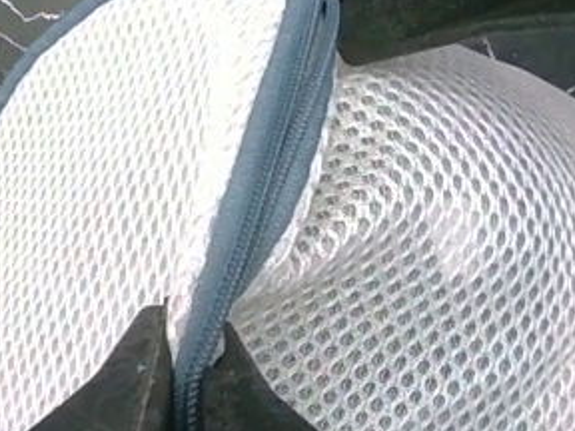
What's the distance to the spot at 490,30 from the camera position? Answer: Looks like 0.15 m.
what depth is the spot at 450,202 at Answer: It's 0.17 m away.
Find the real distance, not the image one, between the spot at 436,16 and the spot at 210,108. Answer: Somewhere around 0.04 m.
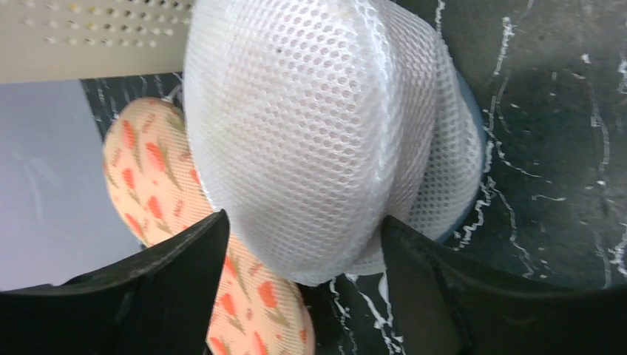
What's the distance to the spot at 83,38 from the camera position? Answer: Looks like 0.19 m.
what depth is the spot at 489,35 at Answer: It's 0.16 m away.
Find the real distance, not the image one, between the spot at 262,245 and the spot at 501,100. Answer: Somewhere around 0.14 m.
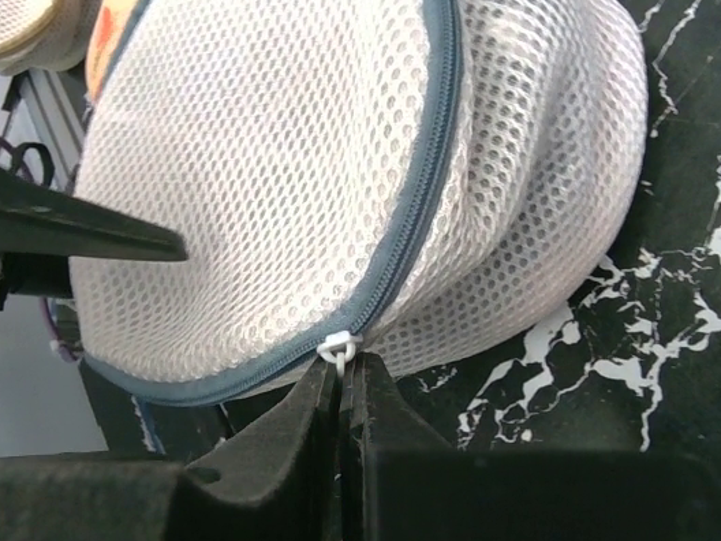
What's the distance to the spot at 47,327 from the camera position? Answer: Looks like 0.55 m.
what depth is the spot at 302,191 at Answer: It's 0.16 m away.
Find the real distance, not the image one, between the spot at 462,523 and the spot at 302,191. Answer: Somewhere around 0.14 m.
